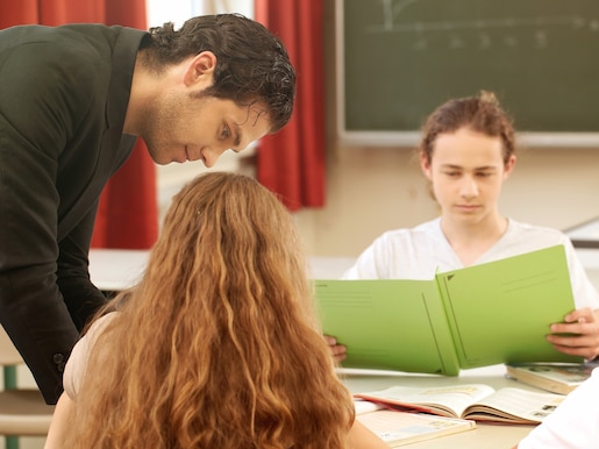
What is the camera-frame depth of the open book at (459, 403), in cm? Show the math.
Opposite edges: (355, 394), (552, 413)
True size across the line of sight ~ 35.3 cm
Apparent size = sqrt((552 - 355)**2 + (413 - 394)**2) = 198 px
Focal length ~ 1660 px
Distance = focal length * true size / apparent size = 1660 * 35.3 / 198 = 295.9 cm
